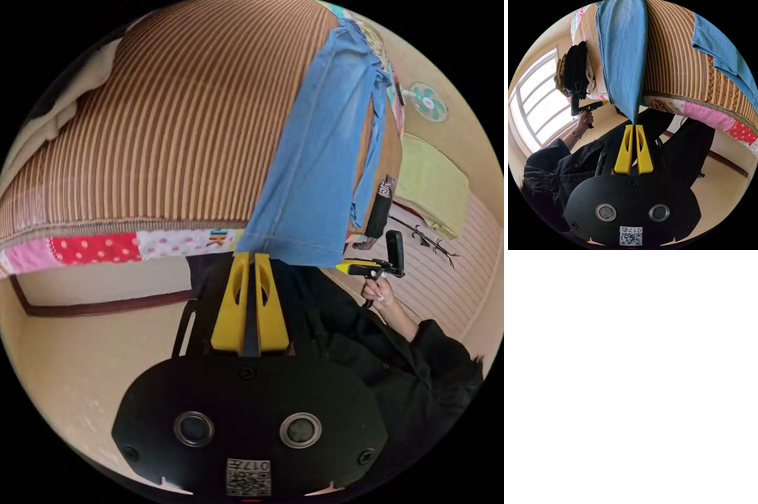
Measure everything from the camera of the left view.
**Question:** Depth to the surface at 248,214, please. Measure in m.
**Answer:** approx. 0.266 meters

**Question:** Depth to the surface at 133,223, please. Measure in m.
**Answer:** approx. 0.170 meters

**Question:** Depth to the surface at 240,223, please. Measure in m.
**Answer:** approx. 0.267 meters

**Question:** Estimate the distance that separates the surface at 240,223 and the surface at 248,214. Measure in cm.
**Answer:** approx. 2.1 centimeters

